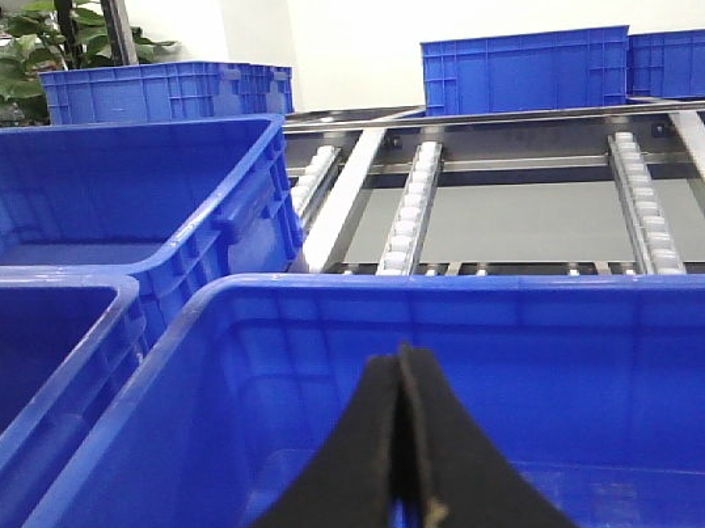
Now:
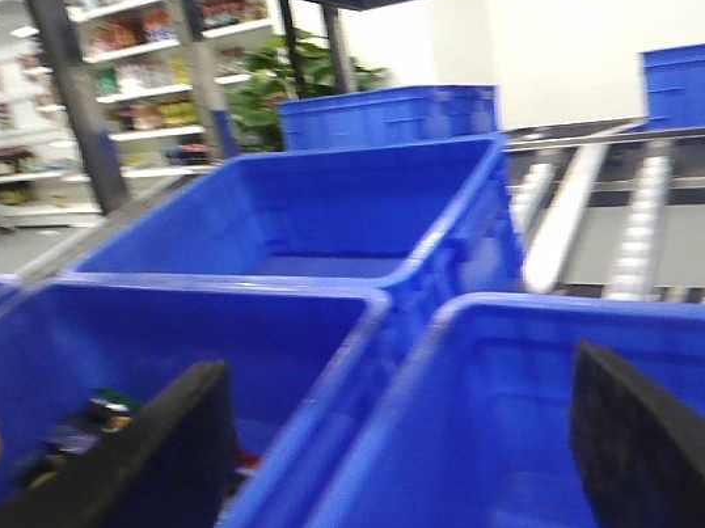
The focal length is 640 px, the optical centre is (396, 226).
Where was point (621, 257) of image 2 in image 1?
[394, 236]
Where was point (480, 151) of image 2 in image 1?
[259, 131]
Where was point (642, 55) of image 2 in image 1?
[422, 46]
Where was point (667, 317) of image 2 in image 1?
[408, 289]
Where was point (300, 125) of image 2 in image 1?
[68, 98]
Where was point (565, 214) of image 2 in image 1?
[345, 195]
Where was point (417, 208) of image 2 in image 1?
[192, 190]
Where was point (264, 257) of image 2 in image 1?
[12, 246]
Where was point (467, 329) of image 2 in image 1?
[224, 312]
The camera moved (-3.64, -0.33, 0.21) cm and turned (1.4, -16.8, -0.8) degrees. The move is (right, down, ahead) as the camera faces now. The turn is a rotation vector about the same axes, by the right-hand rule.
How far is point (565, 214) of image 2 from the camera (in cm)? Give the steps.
Match in image 1: (345, 195)
Lens distortion: small
Corrected for the turn = (345, 195) rotated by (-1.4, 16.8, 0.8) degrees = (535, 211)
Shift in x = 535 - 565 = -30 px
Pixels from centre = 535 - 396 = 139 px
Depth = (focal length * move right - pixels from centre * move ahead) / shift = (640 * (-3.64) - 139 * 0.21) / (-30) = (-2329.6 - 29.19) / (-30) = -2358.79 / (-30) = 78.6 cm
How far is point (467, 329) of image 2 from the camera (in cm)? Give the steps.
Match in image 1: (224, 312)
Lens distortion: small
Corrected for the turn = (224, 312) rotated by (-1.4, 16.8, 0.8) degrees = (414, 324)
Shift in x = 414 - 467 = -53 px
Pixels from centre = 414 - 396 = 18 px
Depth = (focal length * move right - pixels from centre * move ahead) / shift = (640 * (-3.64) - 18 * 0.21) / (-53) = (-2329.6 - 3.78) / (-53) = -2333.38 / (-53) = 44.0 cm
